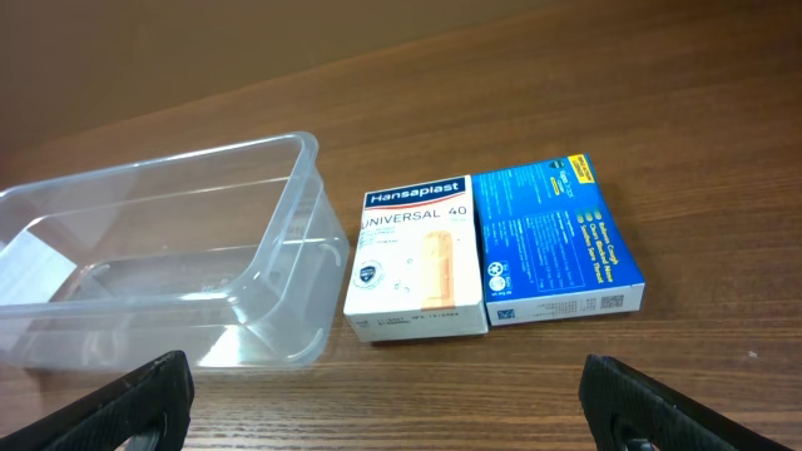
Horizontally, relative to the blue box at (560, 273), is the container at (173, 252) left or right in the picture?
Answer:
left
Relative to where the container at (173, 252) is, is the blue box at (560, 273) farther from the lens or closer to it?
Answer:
closer
